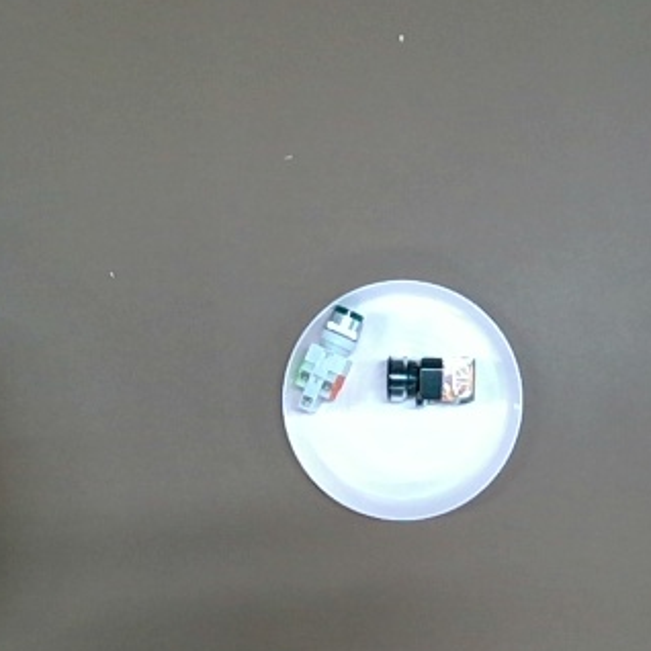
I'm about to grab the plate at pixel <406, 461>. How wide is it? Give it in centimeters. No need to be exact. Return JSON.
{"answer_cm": 18}
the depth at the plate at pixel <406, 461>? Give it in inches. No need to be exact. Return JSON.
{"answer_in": 25}
